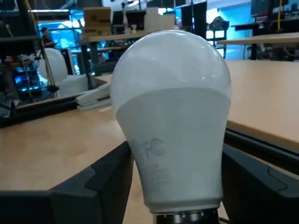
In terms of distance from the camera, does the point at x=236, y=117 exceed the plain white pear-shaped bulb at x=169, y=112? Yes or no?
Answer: Yes
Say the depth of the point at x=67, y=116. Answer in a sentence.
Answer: That's 18.5 inches.
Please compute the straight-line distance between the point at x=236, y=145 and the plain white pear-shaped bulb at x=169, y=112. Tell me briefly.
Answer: Estimated: 9.4 inches.
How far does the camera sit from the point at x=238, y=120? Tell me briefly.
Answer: About 14.0 inches from the camera.
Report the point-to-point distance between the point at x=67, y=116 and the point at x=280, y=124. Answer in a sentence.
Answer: My estimate is 16.9 inches.
